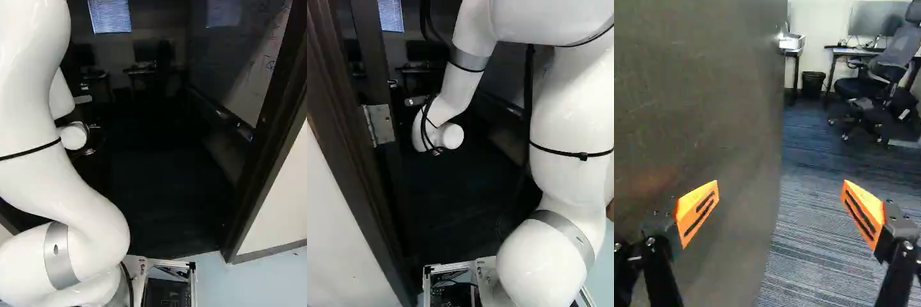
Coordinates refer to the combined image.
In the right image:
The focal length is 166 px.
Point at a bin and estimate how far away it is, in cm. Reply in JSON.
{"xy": [813, 84], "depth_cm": 265.1}
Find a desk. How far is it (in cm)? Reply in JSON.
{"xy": [846, 52], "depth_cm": 209.9}
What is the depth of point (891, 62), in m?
1.581
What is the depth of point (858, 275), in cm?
85.3
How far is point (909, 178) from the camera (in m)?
1.390
